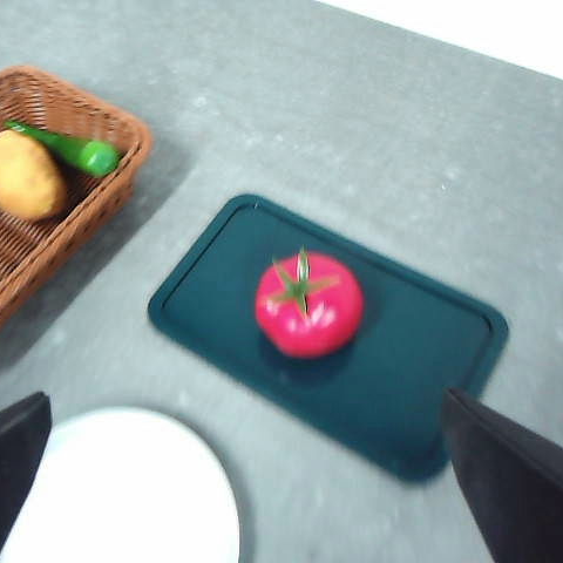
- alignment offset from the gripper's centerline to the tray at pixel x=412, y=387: 129 mm to the right, 154 mm down
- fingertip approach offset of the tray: 247 mm
